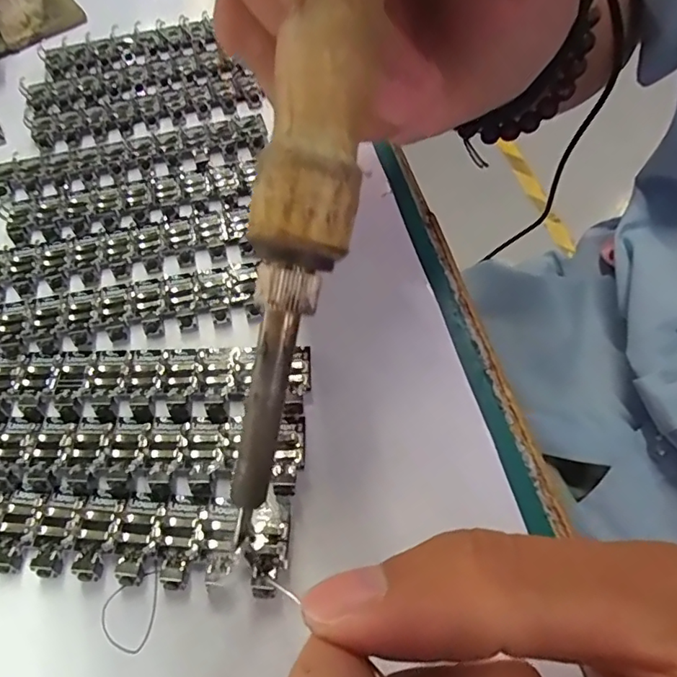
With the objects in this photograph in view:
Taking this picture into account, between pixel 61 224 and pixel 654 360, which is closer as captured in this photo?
pixel 61 224

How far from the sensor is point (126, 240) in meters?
0.18

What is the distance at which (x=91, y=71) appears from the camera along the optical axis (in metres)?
0.24

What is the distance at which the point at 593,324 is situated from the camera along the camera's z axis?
352 mm

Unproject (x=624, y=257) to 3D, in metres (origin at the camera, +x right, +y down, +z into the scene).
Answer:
(0.159, -0.045, 0.327)

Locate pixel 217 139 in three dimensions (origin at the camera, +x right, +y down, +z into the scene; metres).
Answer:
(-0.050, -0.079, 0.211)

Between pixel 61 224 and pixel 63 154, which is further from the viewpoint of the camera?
pixel 63 154

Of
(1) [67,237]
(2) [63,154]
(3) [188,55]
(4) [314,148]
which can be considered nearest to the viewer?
(4) [314,148]

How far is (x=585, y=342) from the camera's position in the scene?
13.68 inches

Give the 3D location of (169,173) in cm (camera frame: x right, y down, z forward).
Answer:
(-6.8, -6.5, 20.5)

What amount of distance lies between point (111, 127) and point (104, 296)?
3.56 inches

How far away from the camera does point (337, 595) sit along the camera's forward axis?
3.62 inches

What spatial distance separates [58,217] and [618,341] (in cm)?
31.7

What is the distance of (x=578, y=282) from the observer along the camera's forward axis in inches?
14.73

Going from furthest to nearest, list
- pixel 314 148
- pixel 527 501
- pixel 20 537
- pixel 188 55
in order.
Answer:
pixel 188 55, pixel 527 501, pixel 20 537, pixel 314 148

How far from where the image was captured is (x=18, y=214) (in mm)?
189

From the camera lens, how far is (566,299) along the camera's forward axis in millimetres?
364

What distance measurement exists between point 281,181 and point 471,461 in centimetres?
9.5

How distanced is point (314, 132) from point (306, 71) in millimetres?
10

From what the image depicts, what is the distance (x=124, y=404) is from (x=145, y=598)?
0.06 metres

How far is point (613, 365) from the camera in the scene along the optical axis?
0.34m

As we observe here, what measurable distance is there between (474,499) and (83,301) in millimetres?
137

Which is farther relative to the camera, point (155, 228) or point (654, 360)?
point (654, 360)
